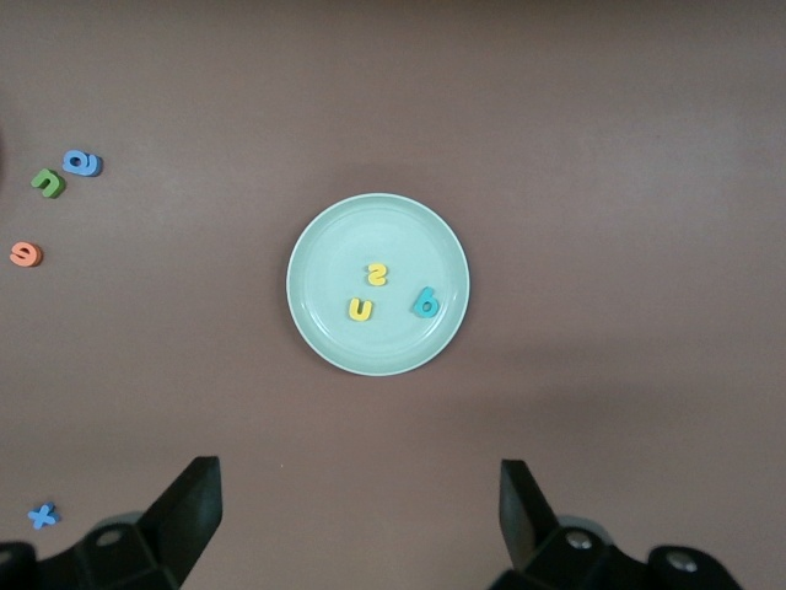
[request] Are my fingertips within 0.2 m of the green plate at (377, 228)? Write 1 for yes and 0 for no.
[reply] 0
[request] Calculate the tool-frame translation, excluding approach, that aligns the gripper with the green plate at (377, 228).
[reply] 0.006 m to the left, 0.093 m up
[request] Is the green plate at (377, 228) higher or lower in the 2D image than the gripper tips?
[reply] higher
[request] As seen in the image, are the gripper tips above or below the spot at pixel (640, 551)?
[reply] above
